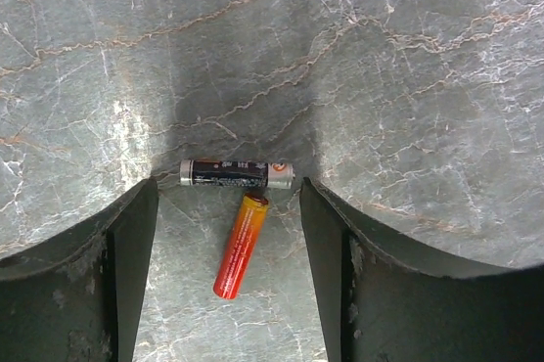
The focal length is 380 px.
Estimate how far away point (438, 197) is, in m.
0.153
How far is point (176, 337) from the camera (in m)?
0.165
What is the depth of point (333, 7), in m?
0.141
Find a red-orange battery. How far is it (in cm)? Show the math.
Pixel: (252, 210)
Edges: (228, 242), (253, 251)
Size in pixels = sqrt((253 - 228)^2 + (251 - 242)^2) = 27 px
True size: about 1.0 cm
Depth = focal length * true size / size in pixels = 380 * 1.0 / 27 = 14.1 cm
